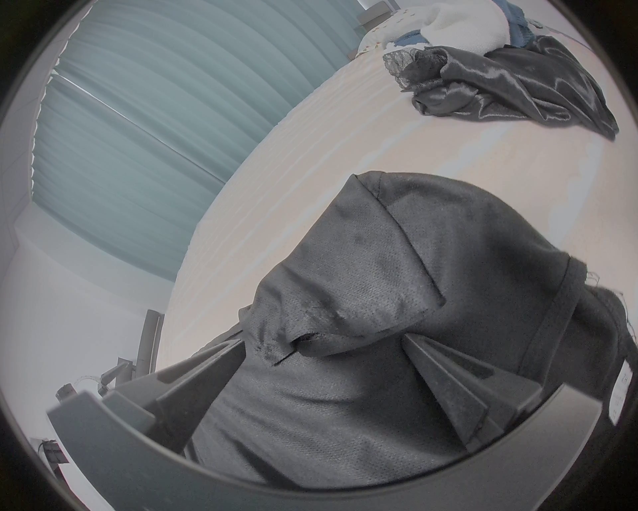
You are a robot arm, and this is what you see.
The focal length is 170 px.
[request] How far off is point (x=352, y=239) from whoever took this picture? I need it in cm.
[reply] Maybe 12cm.
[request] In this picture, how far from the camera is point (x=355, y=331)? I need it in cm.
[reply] It's 9cm away.
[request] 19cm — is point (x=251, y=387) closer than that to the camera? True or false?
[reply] True.
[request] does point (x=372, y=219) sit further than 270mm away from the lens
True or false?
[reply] False.
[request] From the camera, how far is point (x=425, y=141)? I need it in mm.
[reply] Approximately 117mm.
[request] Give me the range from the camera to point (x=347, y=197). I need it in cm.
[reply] About 14cm from the camera.
